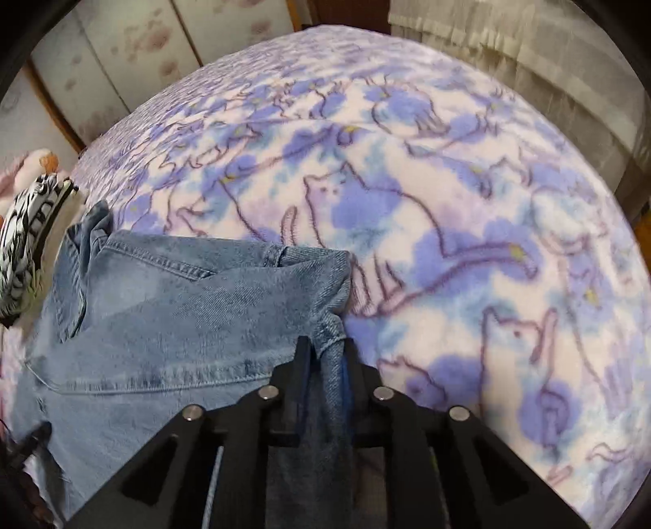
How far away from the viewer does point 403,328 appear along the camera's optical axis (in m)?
0.11

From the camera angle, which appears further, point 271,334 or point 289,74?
point 289,74

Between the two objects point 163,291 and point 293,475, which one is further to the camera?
point 163,291

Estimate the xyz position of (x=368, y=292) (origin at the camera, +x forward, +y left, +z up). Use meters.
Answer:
(0.122, -0.020, -0.006)

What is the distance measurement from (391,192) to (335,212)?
1.40 inches

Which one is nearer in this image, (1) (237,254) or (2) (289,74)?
(1) (237,254)

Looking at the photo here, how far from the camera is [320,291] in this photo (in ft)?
0.39

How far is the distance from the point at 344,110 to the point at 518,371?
0.25 m

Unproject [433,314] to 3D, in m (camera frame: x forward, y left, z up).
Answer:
(0.108, -0.050, -0.016)

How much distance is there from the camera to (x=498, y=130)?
15.3 centimetres

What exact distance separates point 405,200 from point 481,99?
0.20 m

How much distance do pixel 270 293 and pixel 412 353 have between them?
0.07 meters

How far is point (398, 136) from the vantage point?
16.5cm

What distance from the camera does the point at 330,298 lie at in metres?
0.12

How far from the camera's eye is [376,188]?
0.14m

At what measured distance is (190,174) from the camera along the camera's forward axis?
20.7cm

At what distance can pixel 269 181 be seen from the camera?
169 mm

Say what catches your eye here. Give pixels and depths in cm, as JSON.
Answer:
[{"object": "purple cat-print bedspread", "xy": [467, 243], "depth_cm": 11.6}, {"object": "jacket", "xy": [183, 317], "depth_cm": 13.1}]
